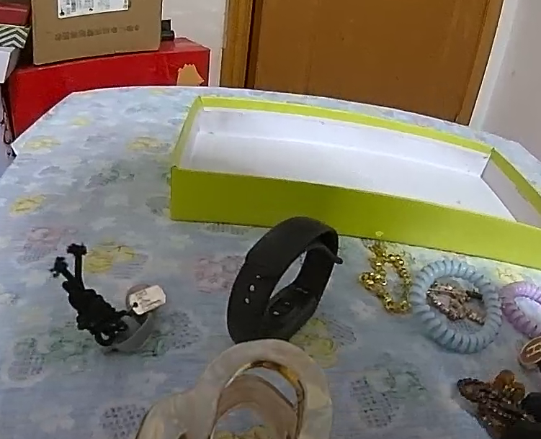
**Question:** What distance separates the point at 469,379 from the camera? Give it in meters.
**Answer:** 0.181

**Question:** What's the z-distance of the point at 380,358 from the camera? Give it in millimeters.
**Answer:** 185

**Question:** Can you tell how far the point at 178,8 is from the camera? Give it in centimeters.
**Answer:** 92.9

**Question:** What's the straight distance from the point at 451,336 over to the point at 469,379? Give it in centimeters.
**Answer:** 2.3

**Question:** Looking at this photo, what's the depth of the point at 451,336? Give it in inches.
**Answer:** 7.7

